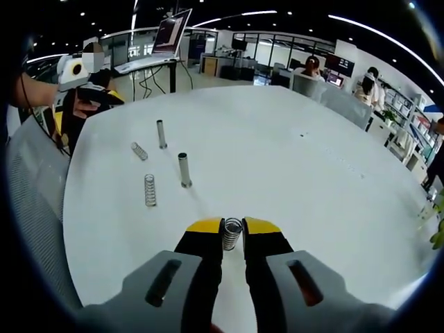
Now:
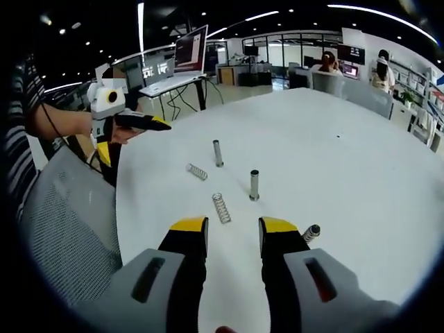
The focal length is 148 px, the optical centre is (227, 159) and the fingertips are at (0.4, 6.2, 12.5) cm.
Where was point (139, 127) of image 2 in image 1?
[96, 101]
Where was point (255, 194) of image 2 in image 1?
[187, 180]
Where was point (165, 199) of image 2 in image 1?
[105, 175]
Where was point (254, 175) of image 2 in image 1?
[181, 159]
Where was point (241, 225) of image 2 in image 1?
[166, 211]
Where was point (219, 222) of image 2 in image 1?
[145, 205]
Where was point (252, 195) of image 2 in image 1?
[183, 182]
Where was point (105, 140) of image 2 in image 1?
[62, 110]
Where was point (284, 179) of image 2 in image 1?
[225, 169]
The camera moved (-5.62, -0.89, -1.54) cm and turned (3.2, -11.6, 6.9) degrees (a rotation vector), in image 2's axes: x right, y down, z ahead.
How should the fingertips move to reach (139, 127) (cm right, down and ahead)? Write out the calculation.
In image 1: (96, 101)
Lens distortion: too large to triangulate
Estimated depth ≈ 26.1 cm
Right of the camera ≈ -18.4 cm
Down from the camera ≈ -6.7 cm
From the fingertips = (right, down, depth) - fingertips = (-18.4, -6.7, 26.1) - (0.4, 6.2, 12.5) = (-18.8, -12.9, 13.6) cm
Between the fingers? no
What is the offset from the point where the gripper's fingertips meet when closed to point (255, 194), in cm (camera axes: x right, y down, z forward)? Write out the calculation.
In image 1: (187, 180)
Lens distortion: too large to triangulate
Estimated depth ≈ 22.2 cm
Right of the camera ≈ 4.3 cm
Down from the camera ≈ 5.4 cm
From the fingertips = (right, down, depth) - fingertips = (4.3, 5.4, 22.2) - (0.4, 6.2, 12.5) = (3.9, -0.8, 9.7) cm
Between the fingers? no
